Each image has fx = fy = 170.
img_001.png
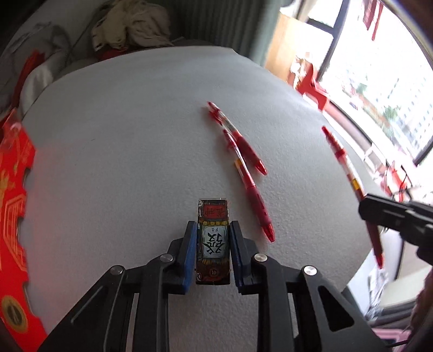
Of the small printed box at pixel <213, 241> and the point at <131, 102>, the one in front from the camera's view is the small printed box at pixel <213, 241>.
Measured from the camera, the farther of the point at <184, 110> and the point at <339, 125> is the point at <339, 125>.
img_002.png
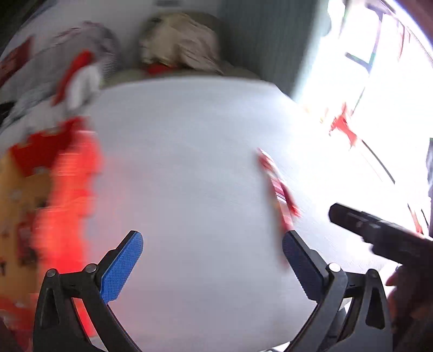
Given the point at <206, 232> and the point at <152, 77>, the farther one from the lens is the point at <152, 77>.
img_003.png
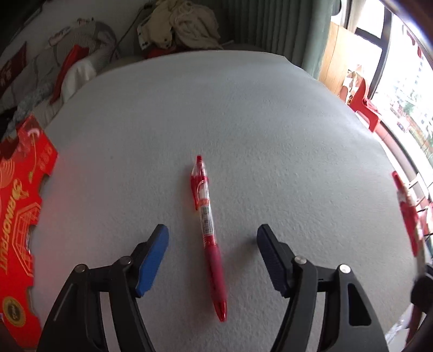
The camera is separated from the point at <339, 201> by 0.140 meters.
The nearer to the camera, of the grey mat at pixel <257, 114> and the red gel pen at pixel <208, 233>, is the red gel pen.
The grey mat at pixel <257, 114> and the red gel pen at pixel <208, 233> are 0.178 meters apart.
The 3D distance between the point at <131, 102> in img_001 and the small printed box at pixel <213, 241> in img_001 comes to 0.248 meters.
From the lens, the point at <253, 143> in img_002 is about 0.318 meters away.
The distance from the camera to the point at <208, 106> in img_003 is 0.223 meters.
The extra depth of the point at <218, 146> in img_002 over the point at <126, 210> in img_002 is 0.098 meters.
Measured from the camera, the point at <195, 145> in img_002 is 0.295 meters away.
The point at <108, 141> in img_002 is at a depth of 0.285 meters.
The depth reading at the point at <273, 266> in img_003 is 0.082 meters.
